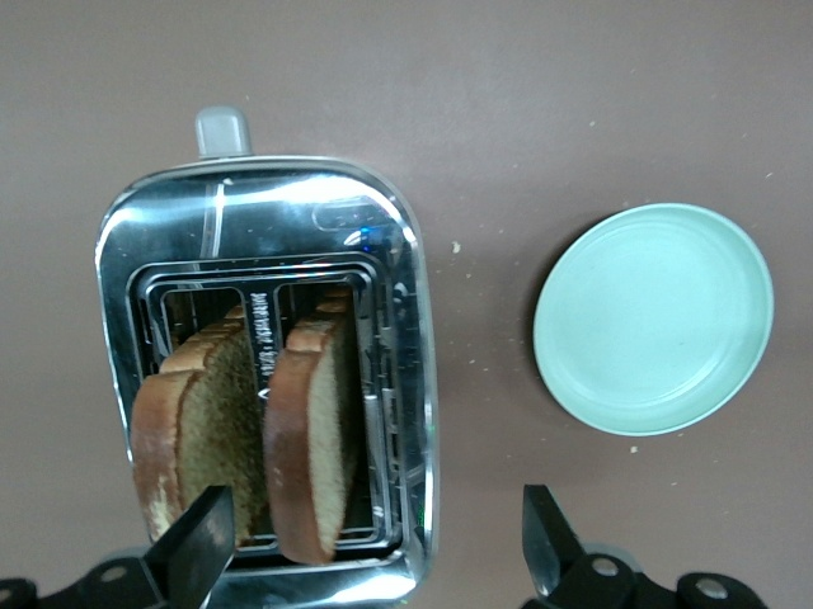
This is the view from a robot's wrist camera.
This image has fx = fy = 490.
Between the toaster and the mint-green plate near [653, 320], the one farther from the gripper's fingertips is the mint-green plate.
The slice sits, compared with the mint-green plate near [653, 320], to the left in the photo.
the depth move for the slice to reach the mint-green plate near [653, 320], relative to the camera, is farther
